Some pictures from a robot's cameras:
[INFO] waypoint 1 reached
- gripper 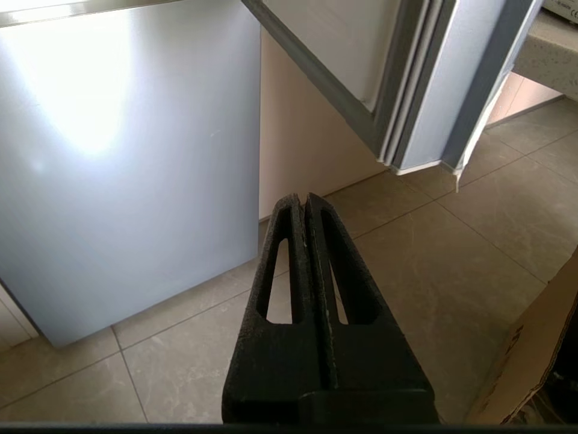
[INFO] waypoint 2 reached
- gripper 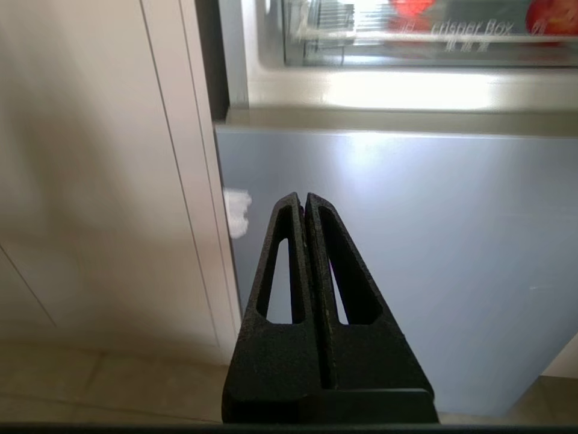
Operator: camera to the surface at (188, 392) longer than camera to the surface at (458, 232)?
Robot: yes
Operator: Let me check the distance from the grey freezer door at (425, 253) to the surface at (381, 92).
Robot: about 25 centimeters
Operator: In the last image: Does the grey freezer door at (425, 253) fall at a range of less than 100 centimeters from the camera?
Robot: yes
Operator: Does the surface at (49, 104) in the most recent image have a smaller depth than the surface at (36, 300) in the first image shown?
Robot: yes
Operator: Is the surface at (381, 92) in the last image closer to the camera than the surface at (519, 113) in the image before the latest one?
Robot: yes
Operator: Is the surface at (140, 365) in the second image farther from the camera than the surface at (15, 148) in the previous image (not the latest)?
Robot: yes
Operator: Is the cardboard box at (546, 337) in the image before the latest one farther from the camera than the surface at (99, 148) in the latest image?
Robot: yes
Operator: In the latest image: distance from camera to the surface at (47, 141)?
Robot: about 64 centimeters
